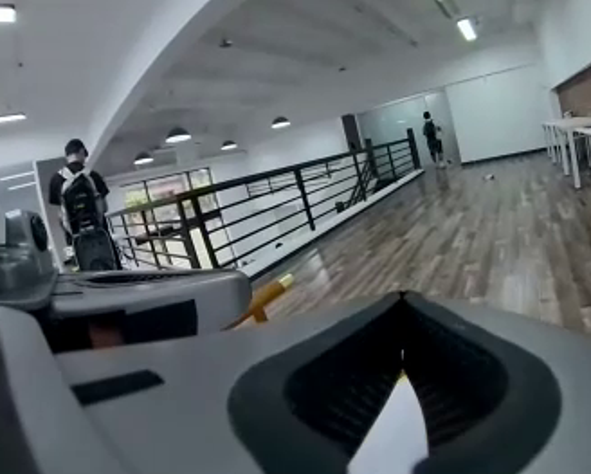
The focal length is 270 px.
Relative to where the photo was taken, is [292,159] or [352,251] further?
[292,159]

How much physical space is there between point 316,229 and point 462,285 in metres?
2.374

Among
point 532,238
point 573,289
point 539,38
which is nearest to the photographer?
point 573,289

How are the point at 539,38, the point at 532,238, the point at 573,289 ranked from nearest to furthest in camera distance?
the point at 573,289 → the point at 532,238 → the point at 539,38

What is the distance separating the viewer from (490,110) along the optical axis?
11.330ft

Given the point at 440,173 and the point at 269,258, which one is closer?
the point at 269,258

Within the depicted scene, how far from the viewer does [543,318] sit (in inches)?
38.29

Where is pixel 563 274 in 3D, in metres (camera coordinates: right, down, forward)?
(1.468, 0.333, 1.105)

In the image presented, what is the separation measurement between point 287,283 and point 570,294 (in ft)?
4.767

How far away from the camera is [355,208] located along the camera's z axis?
425.1 centimetres

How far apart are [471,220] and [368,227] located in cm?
132.2

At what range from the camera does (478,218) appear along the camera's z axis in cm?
234.4

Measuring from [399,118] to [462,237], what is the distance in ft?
9.858

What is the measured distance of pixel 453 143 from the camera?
389.6 cm

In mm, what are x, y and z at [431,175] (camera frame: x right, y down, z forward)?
(2372, -1032, 4356)

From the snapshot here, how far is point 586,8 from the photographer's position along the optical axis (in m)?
0.925

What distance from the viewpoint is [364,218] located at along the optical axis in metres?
3.864

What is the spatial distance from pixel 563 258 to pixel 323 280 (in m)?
1.858

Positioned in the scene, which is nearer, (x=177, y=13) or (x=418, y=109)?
(x=177, y=13)

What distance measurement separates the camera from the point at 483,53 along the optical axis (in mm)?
3193

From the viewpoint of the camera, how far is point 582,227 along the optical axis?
4.311 ft

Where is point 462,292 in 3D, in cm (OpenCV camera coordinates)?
(96.7, 39.2, 148.0)

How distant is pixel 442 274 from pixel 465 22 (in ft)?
13.461
